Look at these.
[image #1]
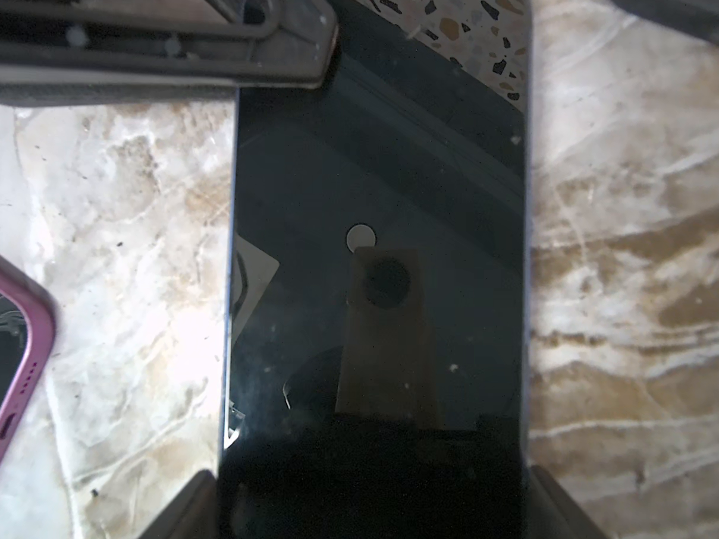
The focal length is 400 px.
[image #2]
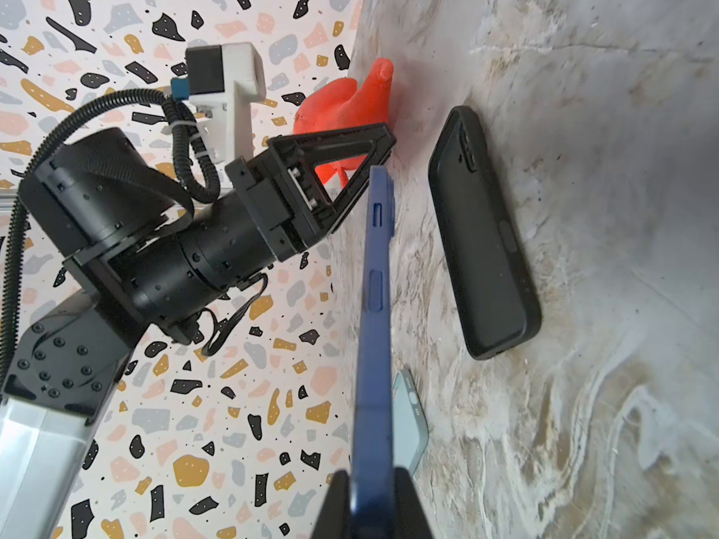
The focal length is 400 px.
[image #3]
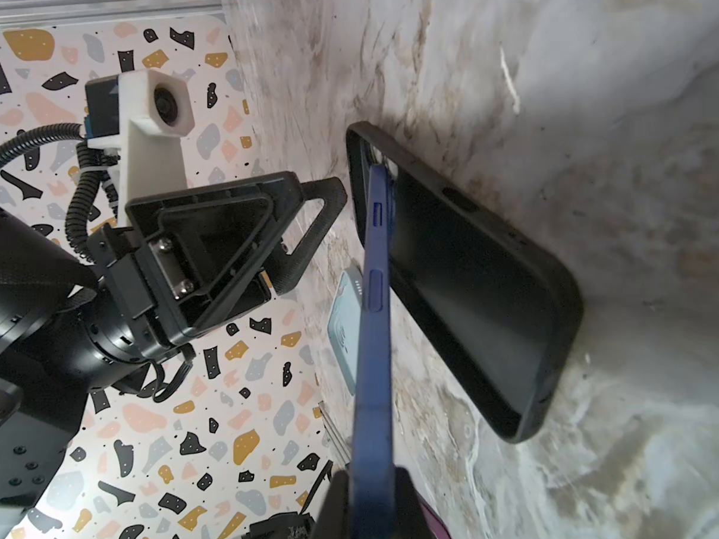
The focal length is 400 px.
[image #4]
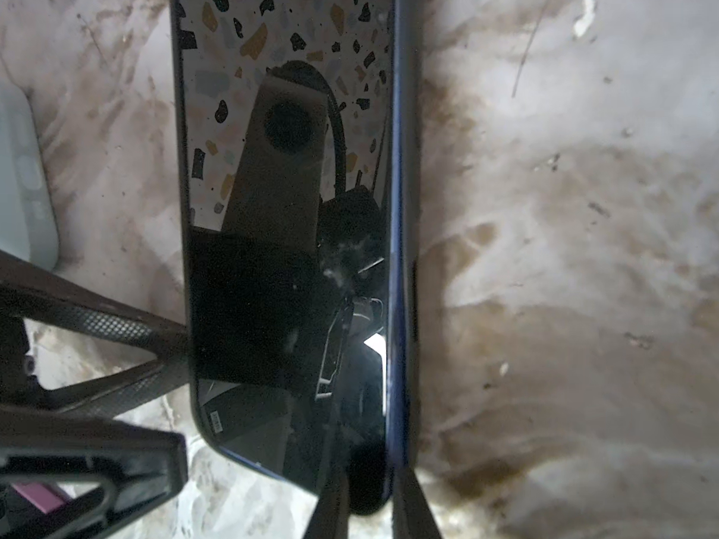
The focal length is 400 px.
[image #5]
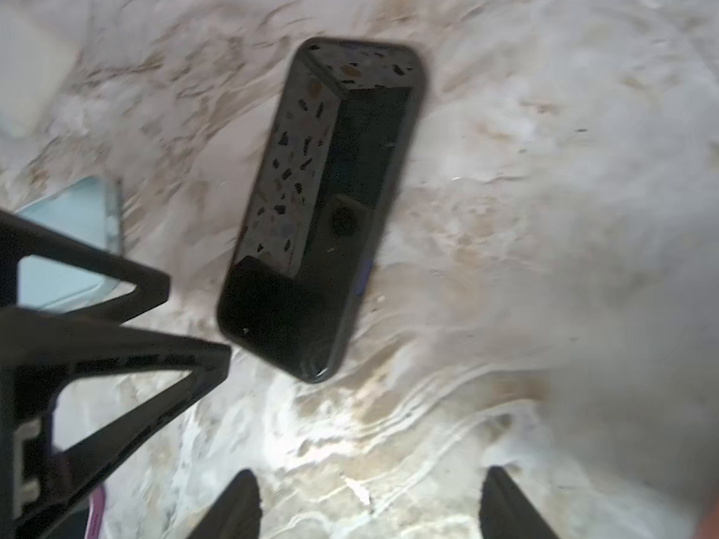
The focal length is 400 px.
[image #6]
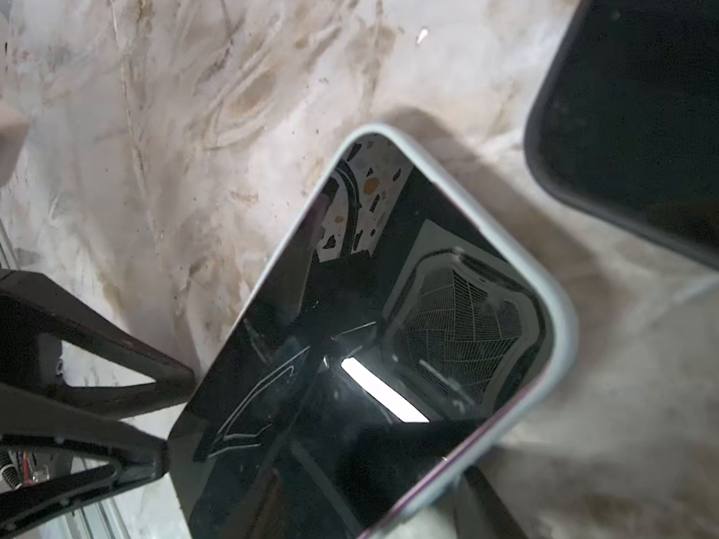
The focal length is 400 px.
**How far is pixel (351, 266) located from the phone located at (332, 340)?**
2.0 cm

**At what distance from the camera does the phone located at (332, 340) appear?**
11.1 cm

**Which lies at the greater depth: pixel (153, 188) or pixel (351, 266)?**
pixel (153, 188)

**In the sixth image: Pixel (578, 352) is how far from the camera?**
8.1 cm

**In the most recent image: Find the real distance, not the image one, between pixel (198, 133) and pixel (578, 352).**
16.5 cm

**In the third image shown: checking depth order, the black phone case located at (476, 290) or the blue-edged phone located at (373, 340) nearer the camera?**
the blue-edged phone

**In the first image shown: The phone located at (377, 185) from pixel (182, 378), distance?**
7.8 cm

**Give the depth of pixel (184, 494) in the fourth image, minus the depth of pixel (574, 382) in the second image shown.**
-3.2 cm

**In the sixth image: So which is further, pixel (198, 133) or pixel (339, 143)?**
pixel (198, 133)

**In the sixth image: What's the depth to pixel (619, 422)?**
7.6 cm

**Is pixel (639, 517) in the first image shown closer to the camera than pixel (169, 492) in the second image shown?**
yes

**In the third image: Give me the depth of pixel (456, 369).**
17.0 cm

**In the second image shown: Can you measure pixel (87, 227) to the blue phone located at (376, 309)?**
23.4 cm

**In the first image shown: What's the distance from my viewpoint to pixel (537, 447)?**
9.7 cm

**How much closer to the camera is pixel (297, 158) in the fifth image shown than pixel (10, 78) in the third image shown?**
44.8 cm

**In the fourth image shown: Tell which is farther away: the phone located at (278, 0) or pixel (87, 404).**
pixel (87, 404)

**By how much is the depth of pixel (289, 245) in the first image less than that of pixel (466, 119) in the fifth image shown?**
7.4 cm

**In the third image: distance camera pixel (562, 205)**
10.5 cm

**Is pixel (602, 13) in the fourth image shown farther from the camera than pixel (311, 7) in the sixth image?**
no

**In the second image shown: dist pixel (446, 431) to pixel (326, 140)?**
23.6 cm

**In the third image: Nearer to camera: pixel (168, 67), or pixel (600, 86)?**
pixel (600, 86)

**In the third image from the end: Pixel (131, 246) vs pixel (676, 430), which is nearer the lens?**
pixel (676, 430)

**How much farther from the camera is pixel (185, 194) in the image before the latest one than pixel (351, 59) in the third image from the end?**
15.4 cm

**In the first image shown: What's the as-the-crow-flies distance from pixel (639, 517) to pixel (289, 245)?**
10.1 cm

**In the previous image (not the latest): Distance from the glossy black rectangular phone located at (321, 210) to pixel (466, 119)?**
7.6 cm

